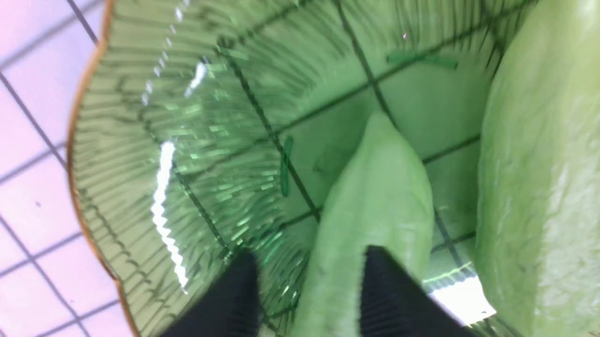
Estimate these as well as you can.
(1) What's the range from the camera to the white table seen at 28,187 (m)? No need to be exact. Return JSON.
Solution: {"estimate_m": 0.20}
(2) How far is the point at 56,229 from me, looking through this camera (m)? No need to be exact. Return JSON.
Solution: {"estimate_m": 0.21}
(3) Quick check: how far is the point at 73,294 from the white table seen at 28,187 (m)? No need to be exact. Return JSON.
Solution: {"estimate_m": 0.06}
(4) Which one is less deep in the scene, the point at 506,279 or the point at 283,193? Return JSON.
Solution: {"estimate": "point at 506,279"}
